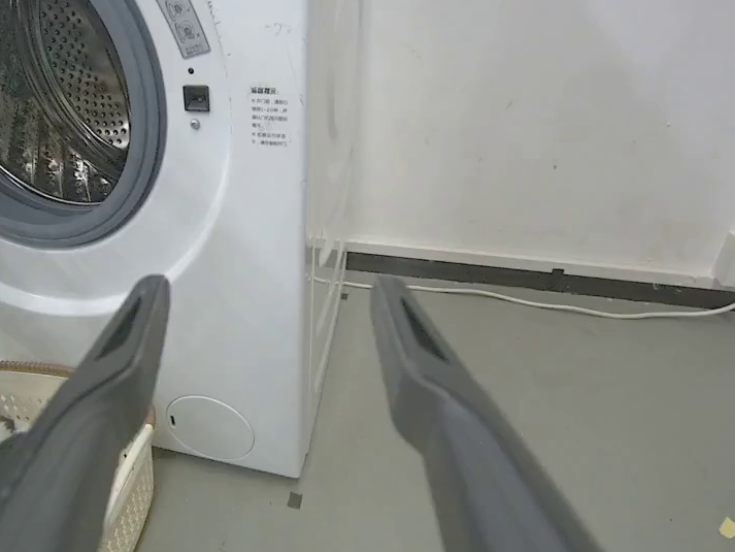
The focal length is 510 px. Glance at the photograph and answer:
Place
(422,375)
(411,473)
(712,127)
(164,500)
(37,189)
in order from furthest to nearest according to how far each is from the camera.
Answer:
(712,127) → (411,473) → (164,500) → (37,189) → (422,375)

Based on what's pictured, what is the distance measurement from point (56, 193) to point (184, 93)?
0.866 feet

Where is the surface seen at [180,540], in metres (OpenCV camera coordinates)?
(-0.216, 0.309, 0.562)

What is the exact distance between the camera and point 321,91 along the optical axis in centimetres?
43.5

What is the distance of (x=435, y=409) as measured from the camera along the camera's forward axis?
3.25 inches

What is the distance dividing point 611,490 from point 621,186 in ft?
1.63

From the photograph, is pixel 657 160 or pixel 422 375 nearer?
pixel 422 375

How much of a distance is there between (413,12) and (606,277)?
1.916 ft

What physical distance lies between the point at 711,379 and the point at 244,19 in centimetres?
88.2

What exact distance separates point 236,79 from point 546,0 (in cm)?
62.2

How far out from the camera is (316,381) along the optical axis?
647mm

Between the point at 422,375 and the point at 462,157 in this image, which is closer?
the point at 422,375

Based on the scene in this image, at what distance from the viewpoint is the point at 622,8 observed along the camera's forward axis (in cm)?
80.7

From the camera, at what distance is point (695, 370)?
907 mm

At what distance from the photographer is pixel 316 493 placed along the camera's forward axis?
64.1 centimetres

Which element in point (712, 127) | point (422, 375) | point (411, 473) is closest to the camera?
point (422, 375)

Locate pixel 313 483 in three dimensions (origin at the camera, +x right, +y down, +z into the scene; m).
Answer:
(-0.070, 0.265, 0.652)

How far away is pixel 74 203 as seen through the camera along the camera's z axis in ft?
1.73

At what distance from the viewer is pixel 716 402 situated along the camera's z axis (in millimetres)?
850

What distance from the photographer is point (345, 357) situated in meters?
0.86

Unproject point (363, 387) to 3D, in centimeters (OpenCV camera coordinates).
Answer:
(-1.0, 17.1, 80.4)

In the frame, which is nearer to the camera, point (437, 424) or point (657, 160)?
point (437, 424)

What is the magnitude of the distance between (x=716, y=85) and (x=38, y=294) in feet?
3.30
